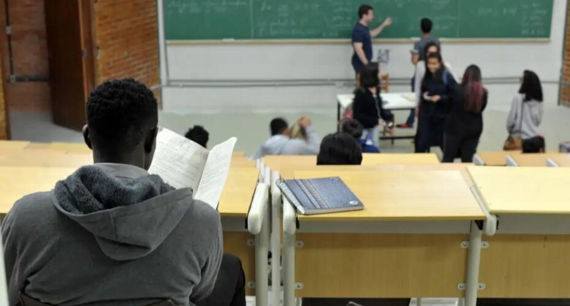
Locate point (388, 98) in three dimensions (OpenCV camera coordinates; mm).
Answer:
(1065, -556, 7137)

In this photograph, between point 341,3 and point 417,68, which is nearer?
point 417,68

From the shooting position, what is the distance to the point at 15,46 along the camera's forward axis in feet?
25.7

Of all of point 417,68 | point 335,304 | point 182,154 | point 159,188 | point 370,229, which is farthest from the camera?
point 417,68

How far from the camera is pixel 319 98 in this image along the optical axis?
9.05 meters

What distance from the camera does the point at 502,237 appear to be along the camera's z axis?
8.73ft

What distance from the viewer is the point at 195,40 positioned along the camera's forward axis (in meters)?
8.77

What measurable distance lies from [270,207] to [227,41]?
6236 mm

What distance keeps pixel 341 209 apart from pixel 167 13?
21.9ft

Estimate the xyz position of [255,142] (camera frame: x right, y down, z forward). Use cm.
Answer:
(-31, -12, 751)

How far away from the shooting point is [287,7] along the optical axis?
871 cm

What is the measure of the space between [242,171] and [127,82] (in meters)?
1.21

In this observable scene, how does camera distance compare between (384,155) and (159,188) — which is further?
(384,155)

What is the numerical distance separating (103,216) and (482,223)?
1.47m

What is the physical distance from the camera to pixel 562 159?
4227mm

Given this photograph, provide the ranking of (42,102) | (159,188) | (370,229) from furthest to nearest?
(42,102) → (370,229) → (159,188)

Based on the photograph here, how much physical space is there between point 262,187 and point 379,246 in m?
0.50

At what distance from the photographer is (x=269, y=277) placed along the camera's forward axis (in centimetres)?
357

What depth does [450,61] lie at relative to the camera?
8.90 meters

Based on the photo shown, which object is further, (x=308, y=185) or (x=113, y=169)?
(x=308, y=185)

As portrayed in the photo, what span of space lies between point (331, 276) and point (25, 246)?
1358mm

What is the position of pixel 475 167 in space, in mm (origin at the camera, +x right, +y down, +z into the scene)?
(801, 63, 2932)

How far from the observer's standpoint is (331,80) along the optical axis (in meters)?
8.95
